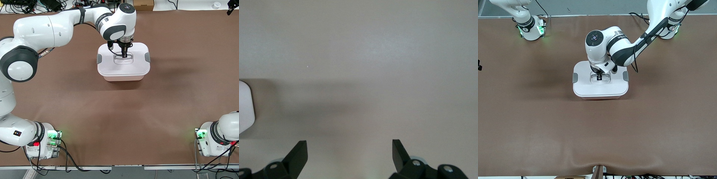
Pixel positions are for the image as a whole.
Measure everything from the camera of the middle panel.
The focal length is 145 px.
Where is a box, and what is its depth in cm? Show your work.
Location: (244, 108)
Endpoints: (247, 84), (247, 128)
Size in pixels = 128 - 84 = 44 px
True size ≈ 17.0 cm
Distance = focal length * true size / size in pixels = 145 * 17.0 / 44 = 56.0 cm
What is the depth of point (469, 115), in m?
0.570
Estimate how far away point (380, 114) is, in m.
0.580
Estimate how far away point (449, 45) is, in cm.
52.5
